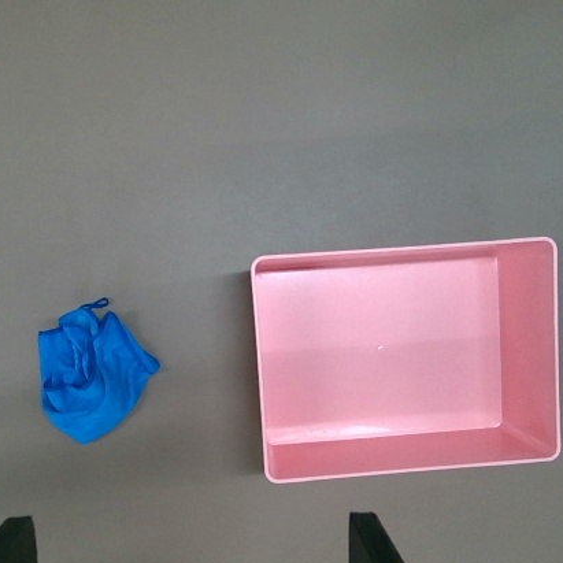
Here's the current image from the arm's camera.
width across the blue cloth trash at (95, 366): 13.5cm
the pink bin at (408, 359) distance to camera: 64.6cm
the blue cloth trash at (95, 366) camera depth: 61.9cm
